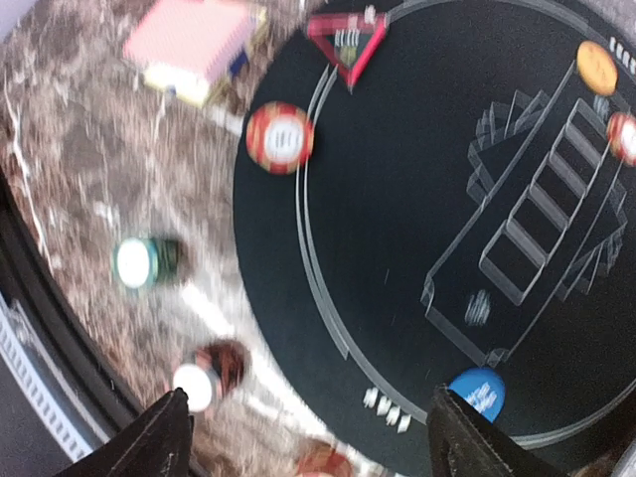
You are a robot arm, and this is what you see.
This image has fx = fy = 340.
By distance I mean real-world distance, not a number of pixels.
Between the spot at column 358, row 89 and the spot at column 530, row 141, the distance is 0.138 m.
The spot at column 110, row 297 sits 0.235 m from the camera.
The Euclidean distance from the spot at column 489, row 125 to the spot at column 425, row 69 measures 0.064 m.
The distance between the camera and the spot at column 325, row 227 comes out to 0.223 m.
